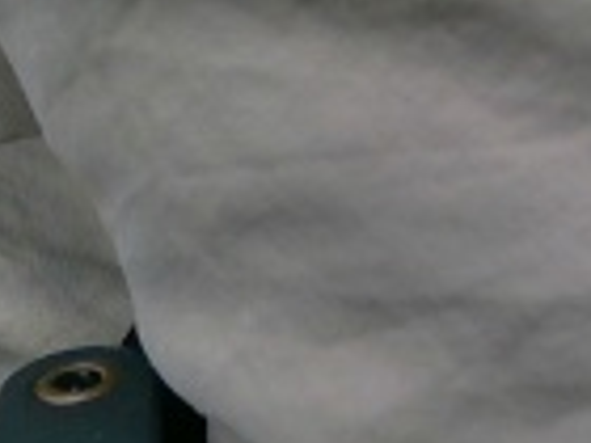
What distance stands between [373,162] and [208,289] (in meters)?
0.018

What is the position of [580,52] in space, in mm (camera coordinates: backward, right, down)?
(-61, 20, -12)

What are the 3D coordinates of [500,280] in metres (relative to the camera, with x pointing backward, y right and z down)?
(-0.063, 0.015, 0.004)

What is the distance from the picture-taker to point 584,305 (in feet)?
0.203

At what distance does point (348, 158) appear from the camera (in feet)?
0.213

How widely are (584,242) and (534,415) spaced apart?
0.51 inches

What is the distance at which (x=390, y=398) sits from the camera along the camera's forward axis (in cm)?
6.6

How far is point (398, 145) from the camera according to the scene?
64mm

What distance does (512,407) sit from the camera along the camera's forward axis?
0.064 metres

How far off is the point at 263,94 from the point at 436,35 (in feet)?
0.043

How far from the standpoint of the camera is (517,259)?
0.206 feet

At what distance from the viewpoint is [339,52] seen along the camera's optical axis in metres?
0.066

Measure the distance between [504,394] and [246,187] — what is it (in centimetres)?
2.4

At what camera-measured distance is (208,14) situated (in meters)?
0.069

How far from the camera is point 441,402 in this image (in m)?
0.065

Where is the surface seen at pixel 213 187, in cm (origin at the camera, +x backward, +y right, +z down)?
(-7.0, -0.6, -0.2)
